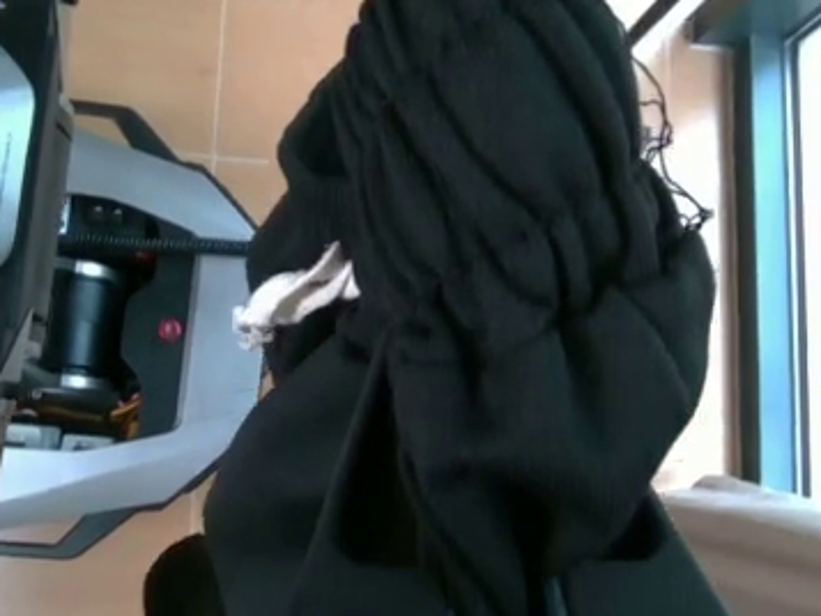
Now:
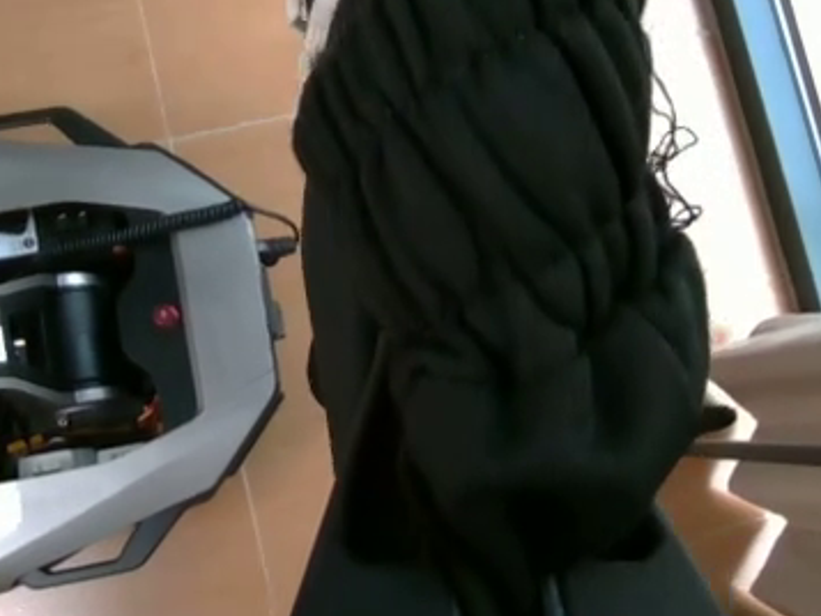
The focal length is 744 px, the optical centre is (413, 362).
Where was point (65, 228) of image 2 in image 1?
[97, 220]
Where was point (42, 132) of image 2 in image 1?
[104, 126]
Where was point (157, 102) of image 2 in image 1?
[212, 119]
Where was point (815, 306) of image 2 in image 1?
[755, 475]
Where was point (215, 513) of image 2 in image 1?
[160, 524]
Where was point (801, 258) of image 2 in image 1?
[754, 418]
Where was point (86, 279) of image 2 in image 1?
[103, 272]
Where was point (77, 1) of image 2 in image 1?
[165, 4]
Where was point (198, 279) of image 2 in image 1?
[209, 304]
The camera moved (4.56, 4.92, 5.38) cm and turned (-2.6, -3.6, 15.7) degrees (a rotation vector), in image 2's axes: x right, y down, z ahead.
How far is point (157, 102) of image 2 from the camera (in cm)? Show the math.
Same point in image 1: (212, 119)
Lens distortion: small
With the camera's turn undone = (212, 119) rotated by (2.6, 3.6, -15.7) degrees = (196, 143)
Parallax in y = 143 − 102 = 41 px
Pixels from centre = 143 − 362 = -219 px
Depth = (focal length × move down − pixels from centre × move ahead) / parallax = (744 × 4.92 − (-219) × 5.38) / 41 = (3660.48 − (-1178.22)) / 41 = 4838.7 / 41 = 118.0 cm
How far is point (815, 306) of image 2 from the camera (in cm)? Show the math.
Same point in image 1: (755, 475)
Lens distortion: small
With the camera's turn undone = (755, 475) rotated by (2.6, 3.6, -15.7) degrees = (826, 338)
Parallax in y = 338 − 306 = 32 px
Pixels from centre = 338 − 362 = -24 px
Depth = (focal length × move down − pixels from centre × move ahead) / parallax = (744 × 4.92 − (-24) × 5.38) / 32 = (3660.48 − (-129.12)) / 32 = 3789.6 / 32 = 118.4 cm
